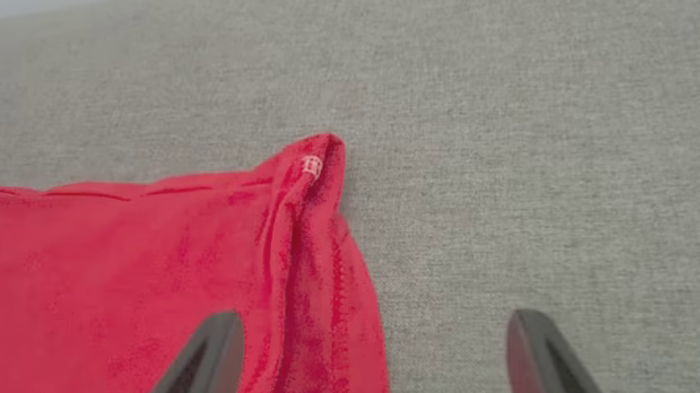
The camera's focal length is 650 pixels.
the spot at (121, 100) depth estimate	310 millimeters
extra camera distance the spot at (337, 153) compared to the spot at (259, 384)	58 millimeters
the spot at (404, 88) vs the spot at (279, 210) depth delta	51 millimeters
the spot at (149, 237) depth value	235 millimeters
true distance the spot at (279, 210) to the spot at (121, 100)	134 millimeters
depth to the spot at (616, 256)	202 millimeters
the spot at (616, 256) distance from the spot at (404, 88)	113 millimeters
